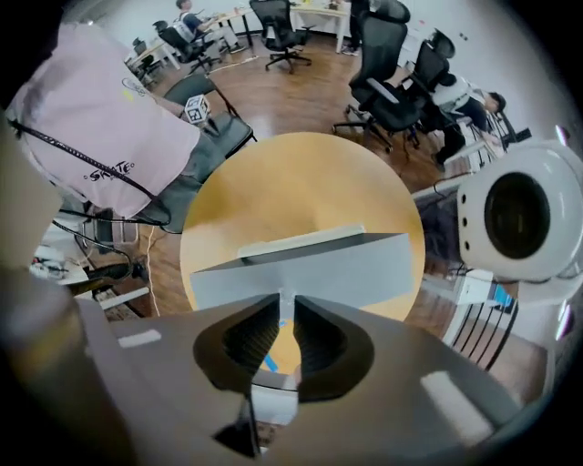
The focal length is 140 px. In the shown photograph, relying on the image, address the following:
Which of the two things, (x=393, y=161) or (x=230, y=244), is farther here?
(x=393, y=161)

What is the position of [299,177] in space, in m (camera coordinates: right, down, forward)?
(0.028, -0.196, 0.478)

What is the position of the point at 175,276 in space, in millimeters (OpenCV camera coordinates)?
(-1200, 469, 1138)

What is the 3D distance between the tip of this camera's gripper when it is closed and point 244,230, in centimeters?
39.0

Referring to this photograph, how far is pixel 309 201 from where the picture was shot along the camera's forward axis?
47.3 cm

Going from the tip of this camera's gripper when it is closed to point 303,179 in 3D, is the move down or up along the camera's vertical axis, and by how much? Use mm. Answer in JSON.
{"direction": "up", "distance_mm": 238}

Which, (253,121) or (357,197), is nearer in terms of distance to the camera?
(357,197)

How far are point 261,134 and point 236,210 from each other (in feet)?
3.921

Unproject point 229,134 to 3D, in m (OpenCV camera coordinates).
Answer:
(-0.440, -0.685, 0.807)

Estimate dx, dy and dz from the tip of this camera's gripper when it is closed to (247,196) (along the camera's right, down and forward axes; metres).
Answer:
(-0.150, -0.177, 0.363)

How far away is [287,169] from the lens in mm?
479

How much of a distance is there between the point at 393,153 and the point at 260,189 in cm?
163.5

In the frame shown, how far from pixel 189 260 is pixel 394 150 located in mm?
2039

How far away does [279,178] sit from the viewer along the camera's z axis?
0.476 metres

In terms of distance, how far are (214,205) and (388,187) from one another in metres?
0.686

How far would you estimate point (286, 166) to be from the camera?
479mm

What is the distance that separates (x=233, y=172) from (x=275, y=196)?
0.188 metres

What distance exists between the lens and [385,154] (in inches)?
47.82

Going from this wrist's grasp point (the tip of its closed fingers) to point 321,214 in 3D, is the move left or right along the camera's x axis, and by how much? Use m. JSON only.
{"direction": "right", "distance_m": 0.110}

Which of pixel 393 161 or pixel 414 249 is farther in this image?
pixel 393 161

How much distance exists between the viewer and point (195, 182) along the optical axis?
1.422ft

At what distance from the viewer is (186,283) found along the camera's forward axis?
0.443 meters

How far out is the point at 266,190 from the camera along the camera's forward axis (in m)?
0.472

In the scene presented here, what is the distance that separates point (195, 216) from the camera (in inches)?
17.93

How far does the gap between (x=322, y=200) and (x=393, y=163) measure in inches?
54.94
